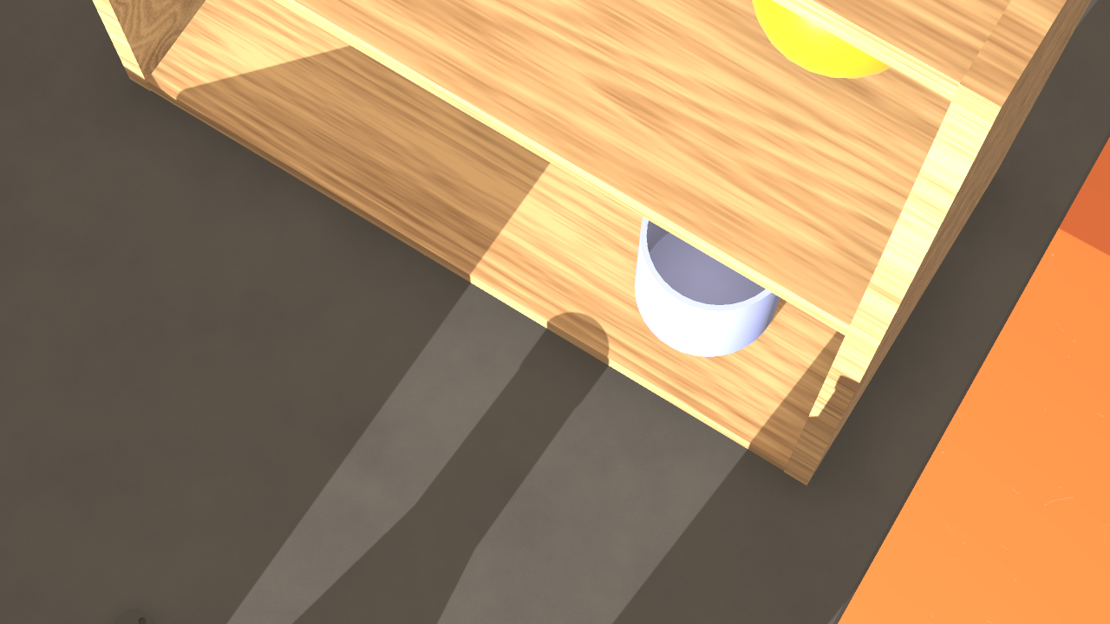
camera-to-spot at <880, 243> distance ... 87.0 cm
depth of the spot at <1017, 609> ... 200.0 cm
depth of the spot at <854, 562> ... 109.3 cm
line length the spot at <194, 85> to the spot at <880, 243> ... 44.0 cm
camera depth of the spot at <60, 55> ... 117.5 cm
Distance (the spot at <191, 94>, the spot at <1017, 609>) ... 112.0 cm
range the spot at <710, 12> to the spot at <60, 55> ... 43.2 cm
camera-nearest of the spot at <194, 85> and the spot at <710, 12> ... the spot at <710, 12>
